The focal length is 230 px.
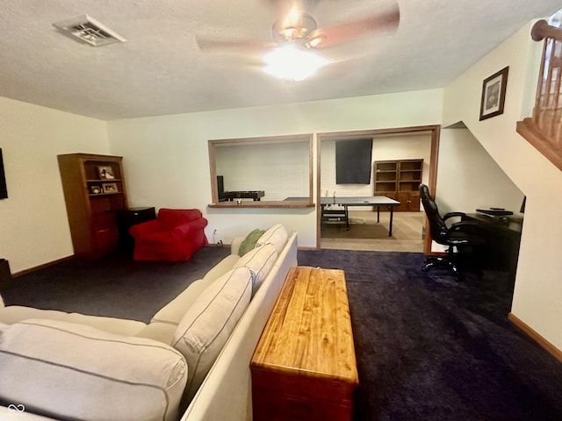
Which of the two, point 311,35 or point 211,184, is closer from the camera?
point 311,35

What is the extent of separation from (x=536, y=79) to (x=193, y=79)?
3.11m

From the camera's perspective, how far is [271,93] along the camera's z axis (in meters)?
3.10

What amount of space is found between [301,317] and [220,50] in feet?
6.08

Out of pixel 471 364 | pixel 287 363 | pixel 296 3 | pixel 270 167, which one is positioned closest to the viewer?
pixel 287 363

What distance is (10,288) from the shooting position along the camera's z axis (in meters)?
2.71

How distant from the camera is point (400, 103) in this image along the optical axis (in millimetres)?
3268

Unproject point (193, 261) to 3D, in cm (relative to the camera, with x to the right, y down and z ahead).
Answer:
(-131, 77, 343)

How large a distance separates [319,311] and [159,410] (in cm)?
95

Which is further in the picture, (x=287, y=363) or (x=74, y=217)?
(x=74, y=217)

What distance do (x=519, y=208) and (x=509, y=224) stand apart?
99cm

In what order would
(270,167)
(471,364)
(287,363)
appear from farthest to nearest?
(270,167) → (471,364) → (287,363)

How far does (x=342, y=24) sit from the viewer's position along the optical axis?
1344 mm

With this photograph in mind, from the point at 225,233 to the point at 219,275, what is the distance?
2293 millimetres

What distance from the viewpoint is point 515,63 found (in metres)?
1.90

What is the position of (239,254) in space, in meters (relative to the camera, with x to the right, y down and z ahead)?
(-0.44, 0.47, 2.40)

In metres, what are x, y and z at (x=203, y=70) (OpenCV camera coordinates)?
(-0.80, -1.44, 2.35)

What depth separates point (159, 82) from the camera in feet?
8.65

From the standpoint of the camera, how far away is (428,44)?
1.99 meters

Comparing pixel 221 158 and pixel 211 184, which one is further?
pixel 221 158

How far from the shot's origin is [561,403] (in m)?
1.29

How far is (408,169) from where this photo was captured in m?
7.14

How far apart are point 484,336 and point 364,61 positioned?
8.67 feet
